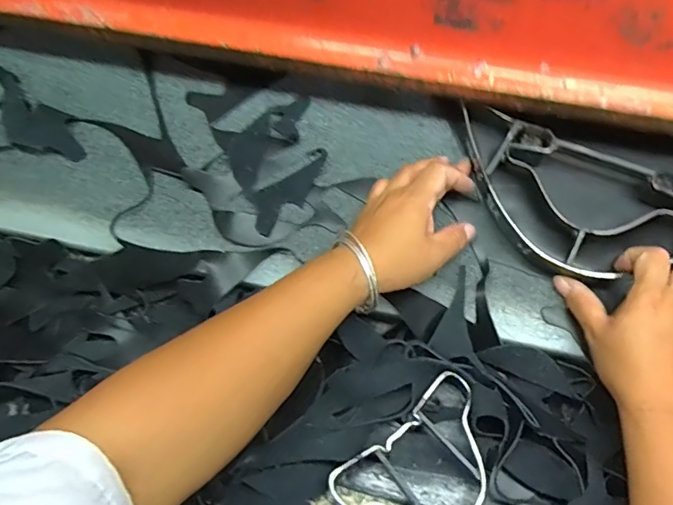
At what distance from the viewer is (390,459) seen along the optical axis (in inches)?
16.51

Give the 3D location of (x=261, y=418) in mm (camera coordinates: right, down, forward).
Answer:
(-51, 117, 367)

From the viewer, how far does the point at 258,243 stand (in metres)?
0.470

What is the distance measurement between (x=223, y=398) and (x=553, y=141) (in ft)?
1.102

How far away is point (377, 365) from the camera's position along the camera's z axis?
1.378 feet

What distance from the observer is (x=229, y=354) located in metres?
0.349

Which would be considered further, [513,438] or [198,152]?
[198,152]

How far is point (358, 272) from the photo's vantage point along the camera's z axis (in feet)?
1.254

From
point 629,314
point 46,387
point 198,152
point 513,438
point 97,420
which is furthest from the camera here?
point 198,152

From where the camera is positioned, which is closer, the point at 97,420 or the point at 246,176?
the point at 97,420

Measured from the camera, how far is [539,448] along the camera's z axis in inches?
16.06

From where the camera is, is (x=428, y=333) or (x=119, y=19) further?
(x=119, y=19)

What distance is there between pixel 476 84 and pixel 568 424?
0.298 m

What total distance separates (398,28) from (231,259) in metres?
0.245

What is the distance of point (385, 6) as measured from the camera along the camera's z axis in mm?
382

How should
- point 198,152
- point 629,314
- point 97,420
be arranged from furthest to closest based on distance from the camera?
point 198,152
point 629,314
point 97,420

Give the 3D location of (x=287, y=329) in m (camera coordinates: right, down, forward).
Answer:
(-0.033, 0.054, 0.364)

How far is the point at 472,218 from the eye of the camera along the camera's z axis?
1.463 ft

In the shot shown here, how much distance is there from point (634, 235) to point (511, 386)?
16.8 cm

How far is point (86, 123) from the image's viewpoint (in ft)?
1.714

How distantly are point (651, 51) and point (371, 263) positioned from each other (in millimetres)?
267

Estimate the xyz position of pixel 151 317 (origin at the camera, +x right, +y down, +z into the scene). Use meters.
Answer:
(-0.168, 0.059, 0.487)

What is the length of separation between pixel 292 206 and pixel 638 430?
1.088 ft
